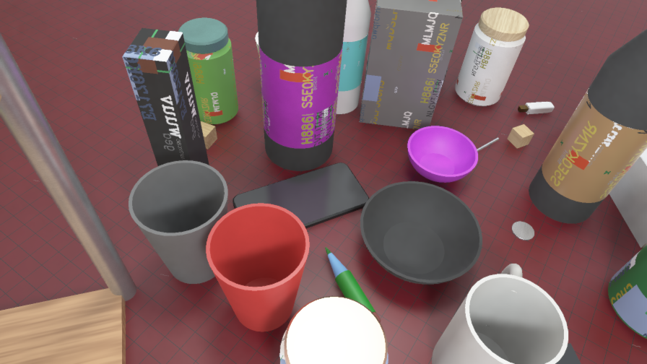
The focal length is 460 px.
Question: is the box at x=166, y=95 closer than 70 centimeters to the camera
Answer: yes

Question: Say the depth of the bowl at x=421, y=232. I need it in centimeters. Roughly is fine. Reply in plain English.
Answer: 52 centimeters, roughly.

Question: Does the camera see the cup at x=179, y=210 from a shorter distance than the surface at x=302, y=326?
Answer: no

Question: How long would a straight line from the surface at x=527, y=315 to the surface at x=155, y=201 be (centimeters)? Roughly is fine. Reply in plain English.
Answer: About 35 centimeters, straight-line.

Question: Distance to the surface at x=384, y=213 exceeds distance to the surface at x=527, y=315 by how much (centimeters)? Roughly is fine. Reply in plain English.
Answer: That's about 13 centimeters.

